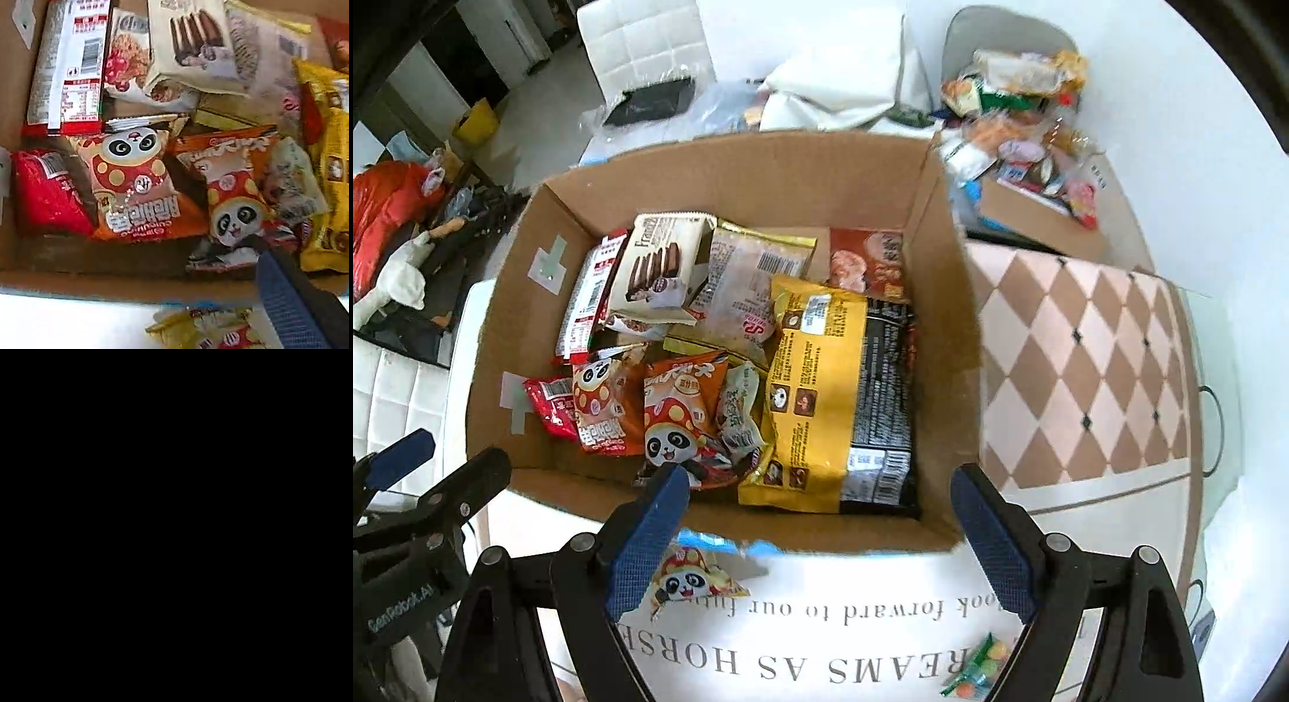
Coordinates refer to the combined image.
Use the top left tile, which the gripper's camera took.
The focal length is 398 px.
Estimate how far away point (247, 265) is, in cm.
24.2
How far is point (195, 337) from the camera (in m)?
0.239
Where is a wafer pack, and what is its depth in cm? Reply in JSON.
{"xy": [191, 32], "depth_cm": 27.1}
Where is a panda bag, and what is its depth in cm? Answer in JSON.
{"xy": [139, 187], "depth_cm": 24.2}
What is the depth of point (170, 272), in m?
0.267
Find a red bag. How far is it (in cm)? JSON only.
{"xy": [48, 194], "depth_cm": 24.9}
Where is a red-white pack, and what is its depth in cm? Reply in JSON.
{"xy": [71, 65], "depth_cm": 29.1}
